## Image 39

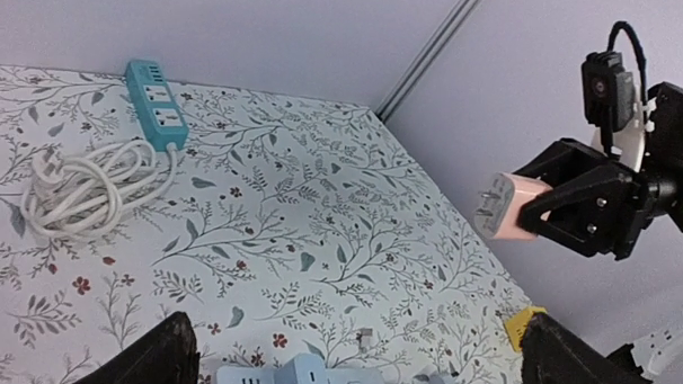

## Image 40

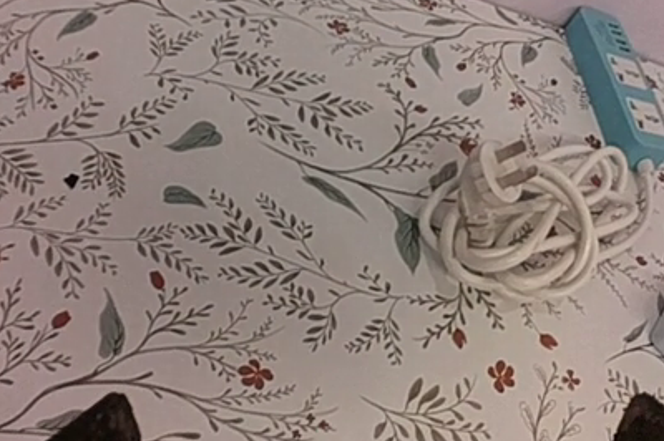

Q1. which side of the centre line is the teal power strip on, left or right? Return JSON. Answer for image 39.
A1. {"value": "left"}

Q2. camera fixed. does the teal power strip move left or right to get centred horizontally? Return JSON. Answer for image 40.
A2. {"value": "left"}

